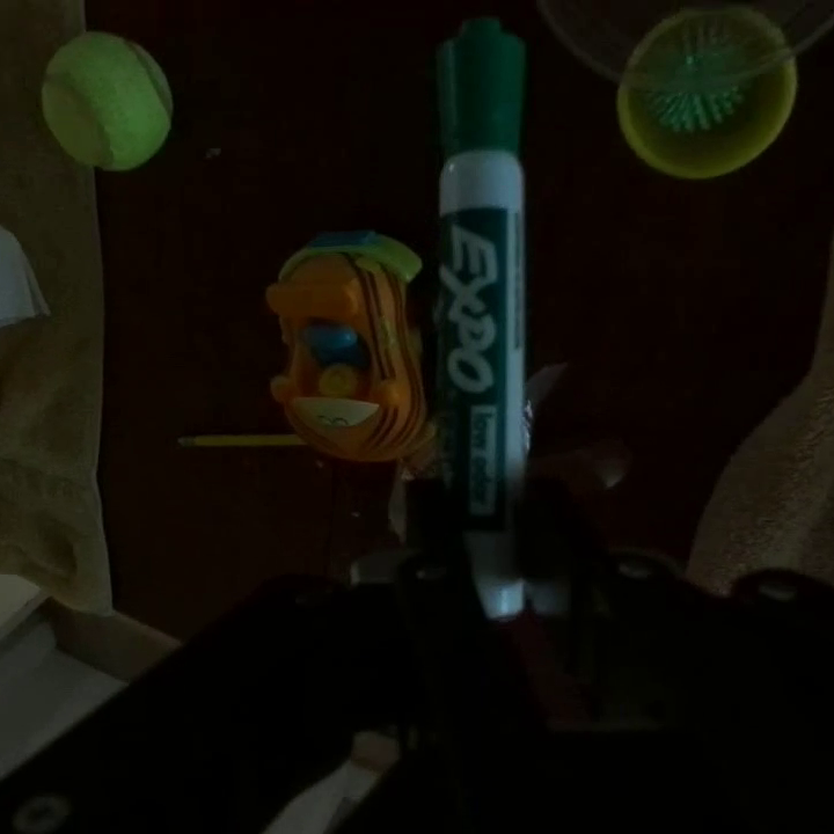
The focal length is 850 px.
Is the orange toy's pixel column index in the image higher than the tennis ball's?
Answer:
yes
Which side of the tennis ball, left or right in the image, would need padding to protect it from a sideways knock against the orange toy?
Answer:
right
